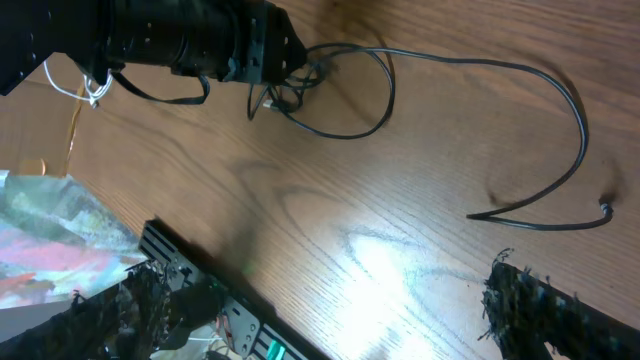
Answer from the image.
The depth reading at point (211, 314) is 478 mm.
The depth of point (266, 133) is 484 mm.
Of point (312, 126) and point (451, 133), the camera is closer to point (451, 133).
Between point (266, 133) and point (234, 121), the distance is 67 mm.
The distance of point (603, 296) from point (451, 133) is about 205 mm.
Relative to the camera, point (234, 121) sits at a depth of 514 mm.
